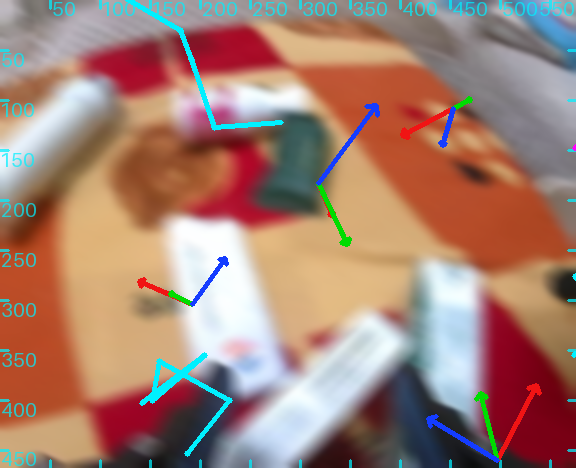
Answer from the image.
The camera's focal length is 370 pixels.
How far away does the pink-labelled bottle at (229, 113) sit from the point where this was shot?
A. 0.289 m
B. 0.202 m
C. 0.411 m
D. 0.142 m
A. 0.289 m
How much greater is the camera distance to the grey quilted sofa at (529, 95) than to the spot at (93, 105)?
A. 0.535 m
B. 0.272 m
A. 0.535 m
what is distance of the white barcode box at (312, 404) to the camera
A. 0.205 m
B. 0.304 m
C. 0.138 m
C. 0.138 m
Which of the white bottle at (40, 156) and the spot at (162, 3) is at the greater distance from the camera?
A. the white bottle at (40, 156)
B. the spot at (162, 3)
B. the spot at (162, 3)
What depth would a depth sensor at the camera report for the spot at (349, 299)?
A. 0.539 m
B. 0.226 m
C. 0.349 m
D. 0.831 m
B. 0.226 m
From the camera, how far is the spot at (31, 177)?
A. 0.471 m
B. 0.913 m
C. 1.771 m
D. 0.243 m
D. 0.243 m
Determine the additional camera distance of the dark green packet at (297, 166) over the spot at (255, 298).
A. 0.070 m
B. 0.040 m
A. 0.070 m
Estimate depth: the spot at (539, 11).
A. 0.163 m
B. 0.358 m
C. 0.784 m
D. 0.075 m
C. 0.784 m
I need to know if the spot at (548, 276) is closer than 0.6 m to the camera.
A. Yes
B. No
A. Yes
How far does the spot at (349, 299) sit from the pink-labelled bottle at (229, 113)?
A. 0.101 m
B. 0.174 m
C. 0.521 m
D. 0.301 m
B. 0.174 m
